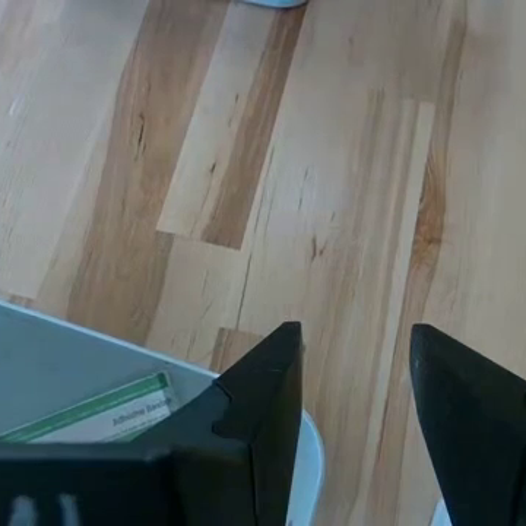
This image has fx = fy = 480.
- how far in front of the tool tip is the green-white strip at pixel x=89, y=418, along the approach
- Something like 3.1 inches.
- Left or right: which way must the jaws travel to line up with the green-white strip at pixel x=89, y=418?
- Left, that's it.
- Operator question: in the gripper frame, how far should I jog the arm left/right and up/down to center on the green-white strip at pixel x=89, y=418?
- Go 4.5 inches to the left and 3.2 inches down.
